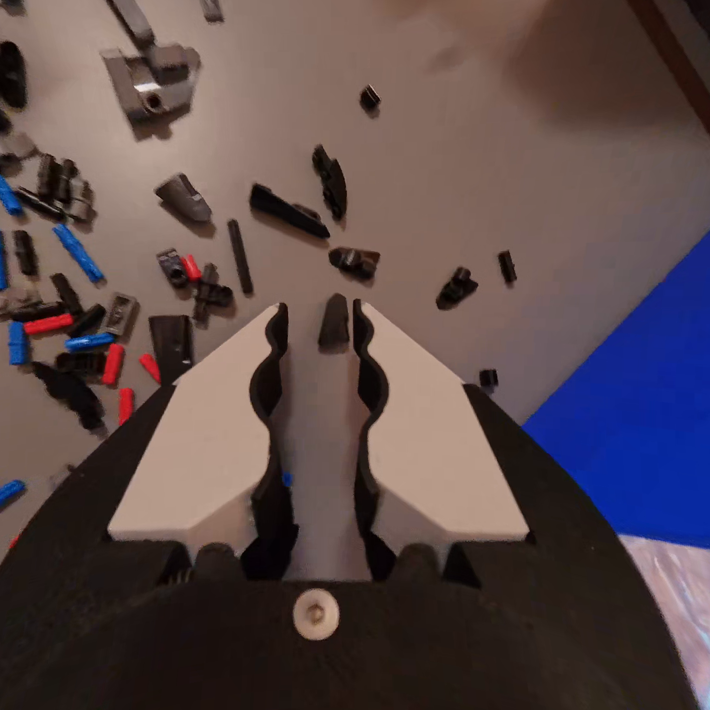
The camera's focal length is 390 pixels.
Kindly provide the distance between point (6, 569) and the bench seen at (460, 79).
25.3 cm
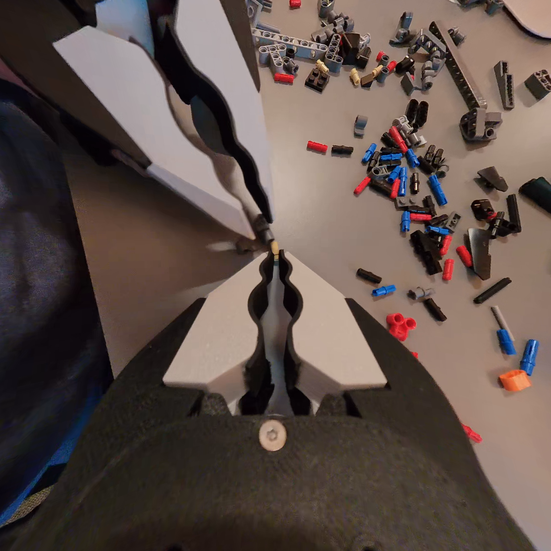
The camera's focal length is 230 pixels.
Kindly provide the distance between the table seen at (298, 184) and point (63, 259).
16.9 cm
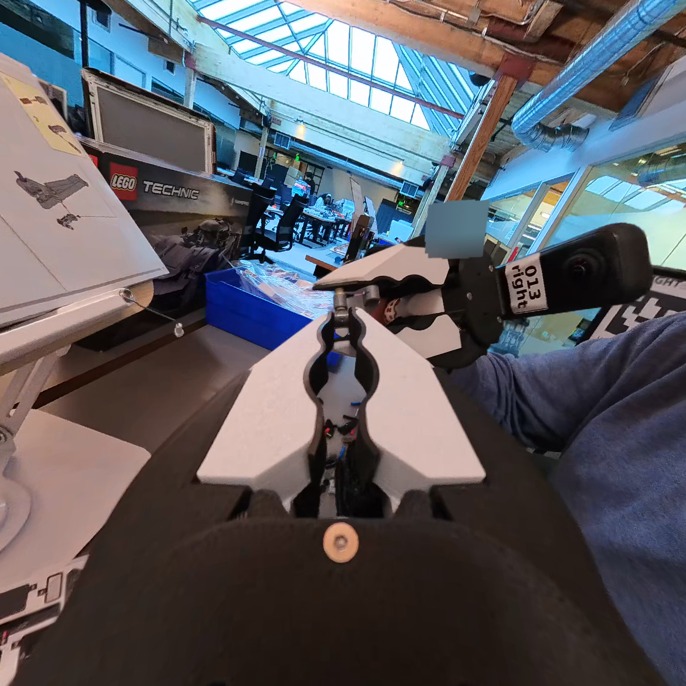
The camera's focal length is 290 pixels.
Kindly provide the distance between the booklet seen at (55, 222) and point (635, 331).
57.7 cm
